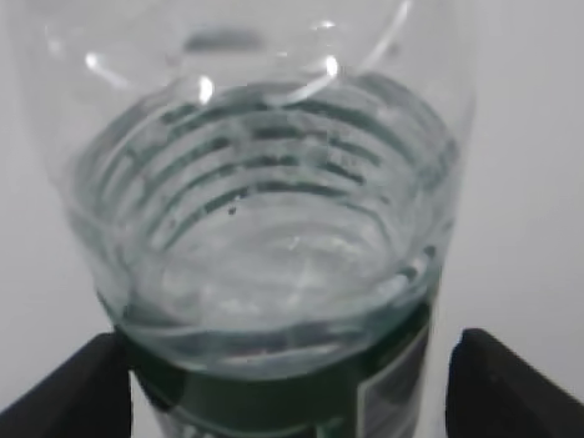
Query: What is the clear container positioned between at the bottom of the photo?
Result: Two dark gripper tips
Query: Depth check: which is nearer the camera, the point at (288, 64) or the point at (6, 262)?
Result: the point at (6, 262)
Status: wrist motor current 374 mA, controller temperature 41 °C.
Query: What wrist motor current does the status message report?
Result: The reported wrist motor current is 374 mA.
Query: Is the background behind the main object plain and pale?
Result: Yes, it is plain and pale.
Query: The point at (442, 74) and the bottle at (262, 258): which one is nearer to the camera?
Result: the bottle at (262, 258)
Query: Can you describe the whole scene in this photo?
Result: A clear, bottle-like container with a greenish tint fills most of the view against a plain pale grey background. It appears to be partly filled with clear liquid, and ridges show around its wall. Two dark, rounded gripper tips are visible at the lower left and lower right corners.
